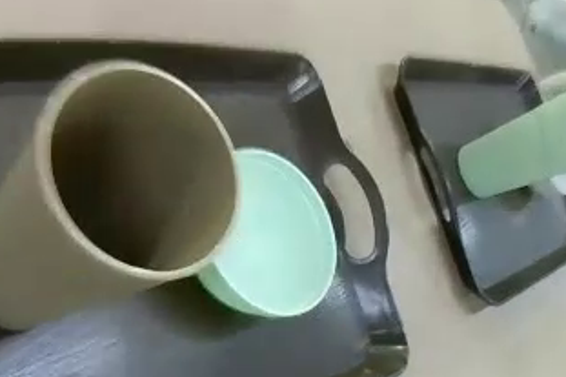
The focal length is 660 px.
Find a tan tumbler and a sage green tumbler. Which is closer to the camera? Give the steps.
Tan tumbler: pixel (113, 206), depth: about 32.1 cm
Sage green tumbler: pixel (561, 135), depth: about 65.5 cm
Compare the depths: 32.1 < 65.5
Closer: tan tumbler
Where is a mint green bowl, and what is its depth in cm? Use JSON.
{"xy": [275, 263], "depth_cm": 44.3}
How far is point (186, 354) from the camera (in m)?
0.41
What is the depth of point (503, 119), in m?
0.88
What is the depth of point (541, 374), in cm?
78.6
